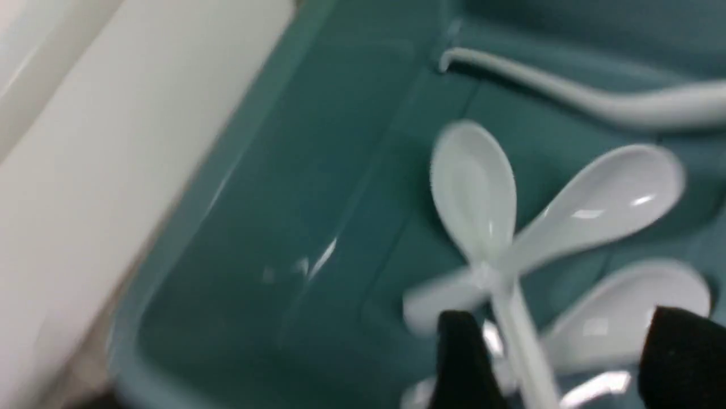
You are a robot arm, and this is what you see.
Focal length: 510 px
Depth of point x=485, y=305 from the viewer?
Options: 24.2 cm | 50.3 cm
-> 24.2 cm
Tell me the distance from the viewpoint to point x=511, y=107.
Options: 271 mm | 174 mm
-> 271 mm
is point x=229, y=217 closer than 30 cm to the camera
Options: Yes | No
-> Yes
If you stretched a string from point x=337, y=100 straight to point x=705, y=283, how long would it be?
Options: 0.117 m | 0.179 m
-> 0.179 m
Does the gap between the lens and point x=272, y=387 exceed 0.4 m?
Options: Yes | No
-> No
